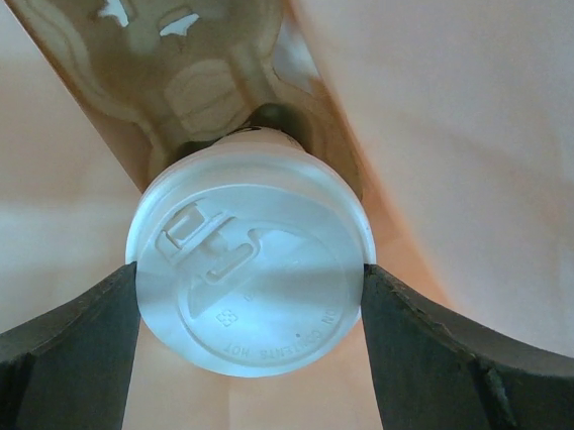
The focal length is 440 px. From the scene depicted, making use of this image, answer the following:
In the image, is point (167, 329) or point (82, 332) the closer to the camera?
point (82, 332)

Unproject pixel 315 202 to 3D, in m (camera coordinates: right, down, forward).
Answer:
(0.008, -0.004, 0.129)

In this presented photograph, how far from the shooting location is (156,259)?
5.12 inches

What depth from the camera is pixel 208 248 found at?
132 mm

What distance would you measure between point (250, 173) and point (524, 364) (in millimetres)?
85

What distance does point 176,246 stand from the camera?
130 millimetres

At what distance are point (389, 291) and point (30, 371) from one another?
8.4 centimetres

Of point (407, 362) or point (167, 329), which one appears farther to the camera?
point (167, 329)

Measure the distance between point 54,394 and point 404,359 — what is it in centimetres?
7.5

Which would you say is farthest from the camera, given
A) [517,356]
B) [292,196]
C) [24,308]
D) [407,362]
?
[24,308]

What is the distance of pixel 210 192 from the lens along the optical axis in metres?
0.12

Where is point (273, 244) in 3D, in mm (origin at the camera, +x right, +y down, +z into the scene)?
(-4, 9, 133)

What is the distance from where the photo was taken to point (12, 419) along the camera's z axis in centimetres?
6.3

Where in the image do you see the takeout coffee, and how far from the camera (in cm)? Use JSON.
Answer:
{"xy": [249, 269], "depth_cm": 13.5}

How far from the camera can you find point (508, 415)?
2.46 inches

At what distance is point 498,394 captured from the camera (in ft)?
0.21

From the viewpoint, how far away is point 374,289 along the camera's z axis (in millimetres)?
129

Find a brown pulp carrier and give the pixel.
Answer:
[184,72]
